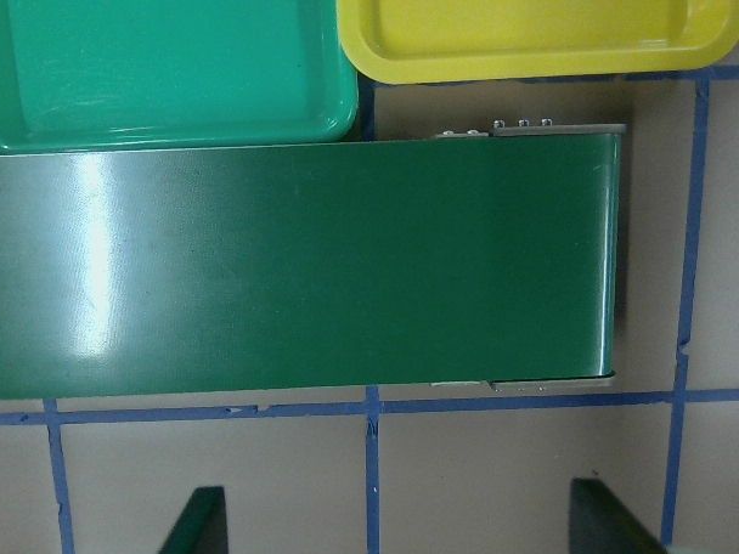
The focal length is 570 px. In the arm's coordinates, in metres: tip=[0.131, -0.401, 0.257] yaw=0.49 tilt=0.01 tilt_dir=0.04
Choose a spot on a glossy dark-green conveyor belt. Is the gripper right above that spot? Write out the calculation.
Glossy dark-green conveyor belt: at (429, 260)
Going straight down, the gripper lands at: (369, 348)
Offset right in the picture ≈ 0.038 m
Offset up in the picture ≈ 0.054 m
Picture right, in the arm's axes = (cos(yaw), sin(yaw)) = (cos(0.49), sin(0.49)) = (0.882, 0.471)
Picture up, in the arm's axes = (-sin(yaw), cos(yaw)) = (-0.471, 0.882)
Move = offset right × picture right + offset up × picture up = 0.038 × (0.882, 0.471) + 0.054 × (-0.471, 0.882) = (0.008, 0.066) m
Goal = tip + move = (0.131, -0.401) + (0.008, 0.066) = (0.139, -0.335) m
Length of the move = √(0.008² + 0.066²) = 0.066 m
Lined up (within 0.02 m)? 0.066 ≥ 0.02, so no
